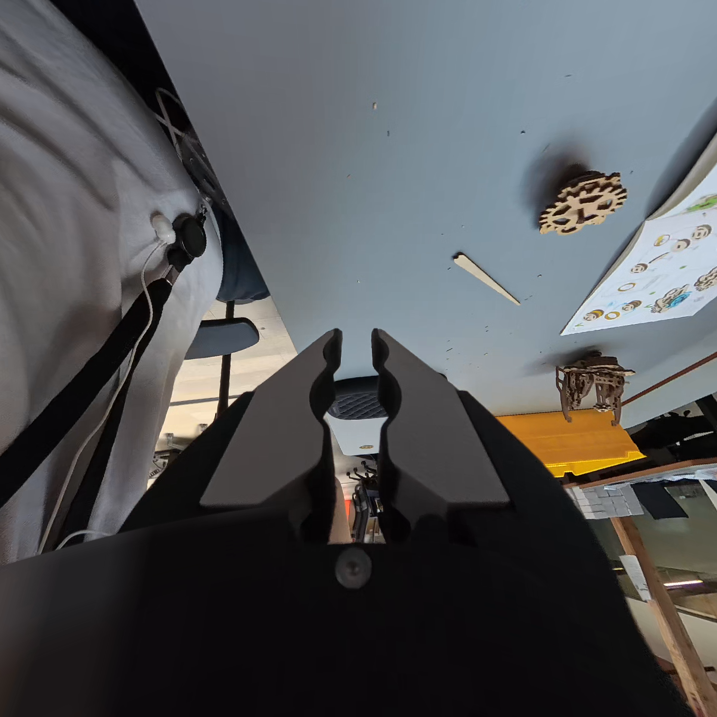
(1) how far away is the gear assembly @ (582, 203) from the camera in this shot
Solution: ~18.2cm
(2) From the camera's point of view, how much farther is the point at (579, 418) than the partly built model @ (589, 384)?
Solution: ~22.7cm
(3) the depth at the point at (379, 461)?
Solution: ~7.9cm
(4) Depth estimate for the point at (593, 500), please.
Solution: ~270.7cm
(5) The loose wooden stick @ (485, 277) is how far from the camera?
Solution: ~25.8cm
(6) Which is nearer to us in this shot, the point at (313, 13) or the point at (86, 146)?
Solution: the point at (313, 13)
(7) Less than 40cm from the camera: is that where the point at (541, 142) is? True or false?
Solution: true
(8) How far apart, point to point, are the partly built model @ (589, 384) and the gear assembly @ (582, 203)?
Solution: ~27.9cm
